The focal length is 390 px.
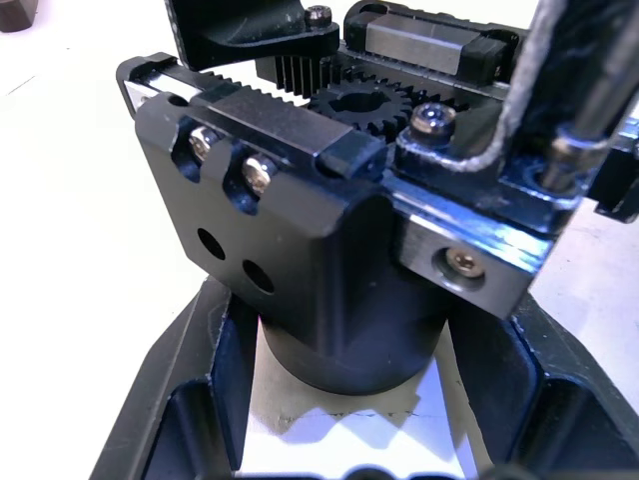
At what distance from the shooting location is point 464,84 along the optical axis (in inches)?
2.63

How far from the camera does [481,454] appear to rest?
85 mm

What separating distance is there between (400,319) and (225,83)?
0.167ft

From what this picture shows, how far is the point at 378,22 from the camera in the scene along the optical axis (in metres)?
0.073

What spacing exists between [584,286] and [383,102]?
0.085 m

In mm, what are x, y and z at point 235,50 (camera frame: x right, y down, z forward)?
(-16, -36, 72)

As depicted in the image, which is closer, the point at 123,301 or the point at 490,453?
the point at 490,453

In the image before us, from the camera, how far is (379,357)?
8.0 cm

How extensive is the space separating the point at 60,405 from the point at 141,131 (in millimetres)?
72

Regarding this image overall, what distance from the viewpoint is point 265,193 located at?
0.172ft

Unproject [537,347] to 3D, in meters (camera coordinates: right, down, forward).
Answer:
(0.034, 0.016, 0.062)

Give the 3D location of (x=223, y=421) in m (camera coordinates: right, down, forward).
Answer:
(-0.016, 0.029, 0.064)

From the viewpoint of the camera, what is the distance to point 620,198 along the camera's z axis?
6.6 cm

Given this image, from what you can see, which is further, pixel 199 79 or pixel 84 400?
pixel 84 400

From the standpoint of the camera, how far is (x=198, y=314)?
0.068 meters

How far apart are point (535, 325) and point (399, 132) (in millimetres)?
39

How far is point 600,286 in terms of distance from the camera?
109 millimetres

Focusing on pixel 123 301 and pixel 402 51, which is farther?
pixel 123 301

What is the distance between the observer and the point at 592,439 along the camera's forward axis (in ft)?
0.184

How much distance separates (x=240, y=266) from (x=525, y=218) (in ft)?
0.137

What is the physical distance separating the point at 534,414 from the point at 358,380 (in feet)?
0.104
